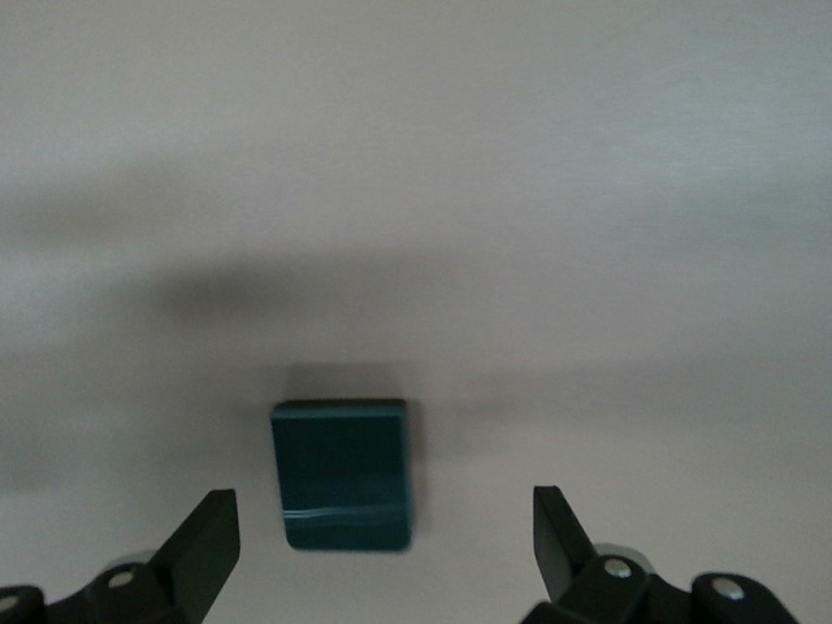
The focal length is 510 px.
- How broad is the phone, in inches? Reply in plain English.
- Roughly 2.7 inches.
